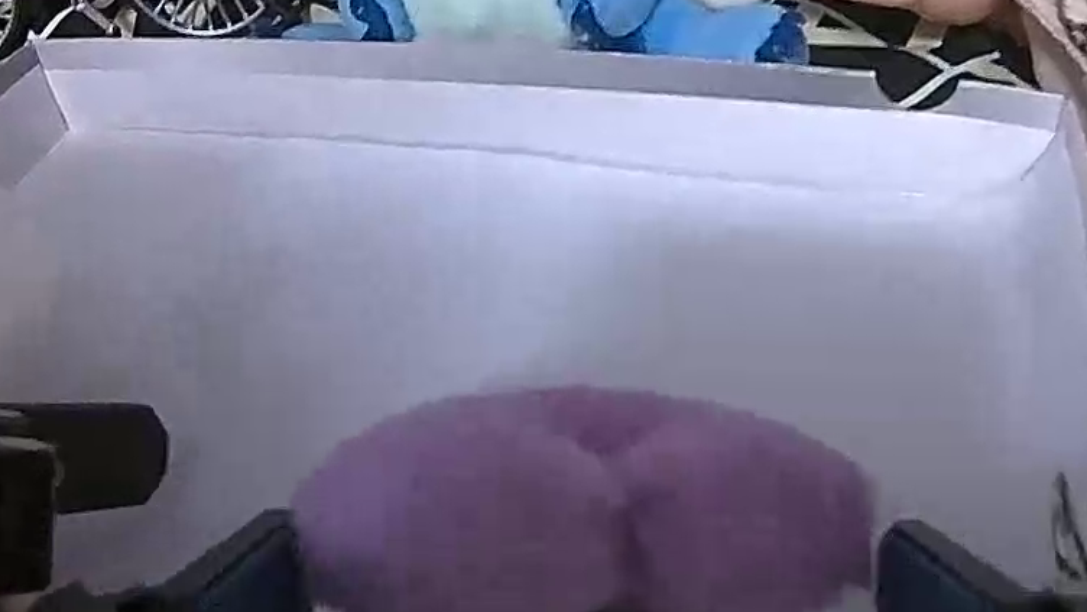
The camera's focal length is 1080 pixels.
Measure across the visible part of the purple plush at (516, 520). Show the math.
Real size ~ 7.4 cm
Opposite edges: (301, 541), (867, 487)
Size in pixels = sqrt((867 - 301)**2 + (541 - 487)**2) = 569 px
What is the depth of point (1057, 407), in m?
0.189
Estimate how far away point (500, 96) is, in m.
0.263
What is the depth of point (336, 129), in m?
0.282
